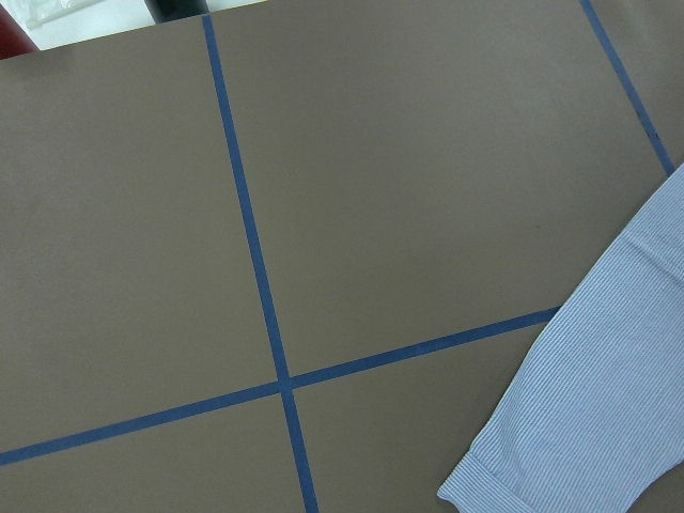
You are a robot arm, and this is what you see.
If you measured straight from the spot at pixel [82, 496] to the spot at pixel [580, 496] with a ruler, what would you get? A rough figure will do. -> about 16 inches
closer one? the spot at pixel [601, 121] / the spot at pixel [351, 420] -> the spot at pixel [351, 420]
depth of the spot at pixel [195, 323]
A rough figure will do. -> about 17 inches
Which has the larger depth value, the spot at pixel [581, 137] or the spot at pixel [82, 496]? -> the spot at pixel [581, 137]
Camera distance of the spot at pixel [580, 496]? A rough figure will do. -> about 15 inches
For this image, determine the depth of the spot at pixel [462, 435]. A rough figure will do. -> about 16 inches
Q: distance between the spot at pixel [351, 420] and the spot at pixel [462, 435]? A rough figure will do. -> about 4 inches
